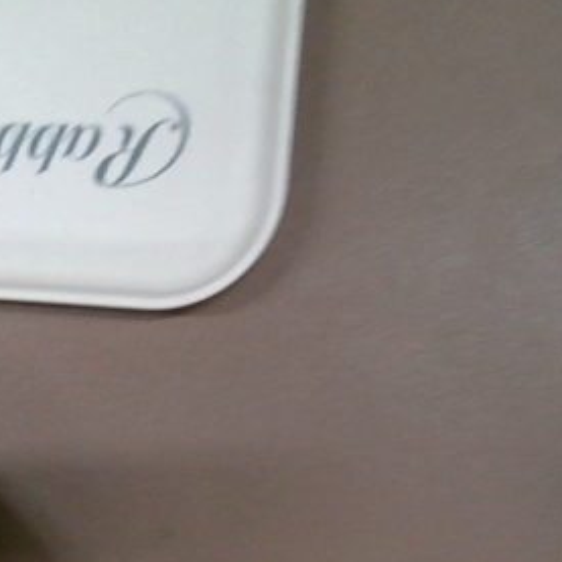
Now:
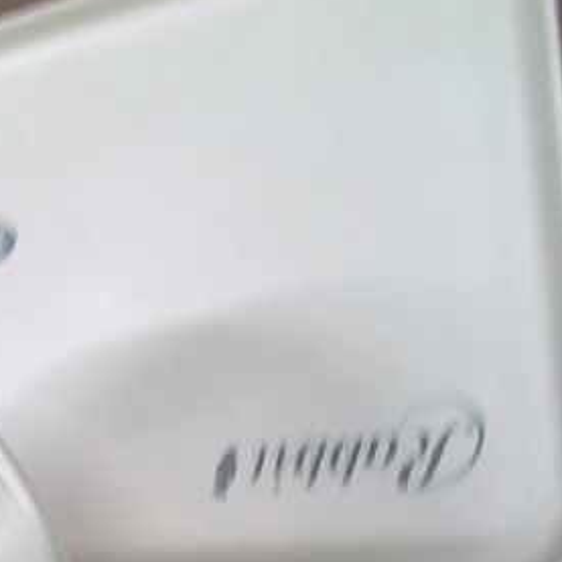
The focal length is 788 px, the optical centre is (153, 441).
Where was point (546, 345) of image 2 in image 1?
[262, 44]
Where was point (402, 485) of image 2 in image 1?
[99, 177]
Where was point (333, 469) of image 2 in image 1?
[32, 154]
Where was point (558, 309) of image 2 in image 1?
[280, 6]
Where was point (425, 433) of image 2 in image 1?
[130, 125]
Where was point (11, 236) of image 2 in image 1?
out of view
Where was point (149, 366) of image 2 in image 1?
out of view
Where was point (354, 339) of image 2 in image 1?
[75, 12]
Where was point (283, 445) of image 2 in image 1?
out of view
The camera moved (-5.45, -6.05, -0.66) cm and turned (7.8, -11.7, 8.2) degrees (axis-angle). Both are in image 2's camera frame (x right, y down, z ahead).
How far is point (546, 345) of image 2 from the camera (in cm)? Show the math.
Match in image 1: (262, 44)
Lens distortion: small
With the camera's turn undone = (262, 44) rotated by (-7.8, 11.7, -8.2) degrees = (370, 135)
Parallax in y = 135 − 345 = -210 px
Pixels from centre = 135 − 441 = -306 px
Depth = (focal length × move down − pixels from centre × move ahead) ÷ parallax = (788 × (-6.05) − (-306) × (-0.66)) ÷ (-210) = (-4767.4 − 201.96) ÷ (-210) = -4969.36 ÷ (-210) = 23.7 cm
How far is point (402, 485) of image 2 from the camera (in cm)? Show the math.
Match in image 1: (99, 177)
Lens distortion: small
With the camera's turn undone = (99, 177) rotated by (-7.8, 11.7, -8.2) degrees = (231, 290)
Parallax in y = 290 − 485 = -195 px
Pixels from centre = 290 − 441 = -151 px
Depth = (focal length × move down − pixels from centre × move ahead) ÷ parallax = (788 × (-6.05) − (-151) × (-0.66)) ÷ (-195) = (-4767.4 − 99.66) ÷ (-195) = -4867.06 ÷ (-195) = 25.0 cm
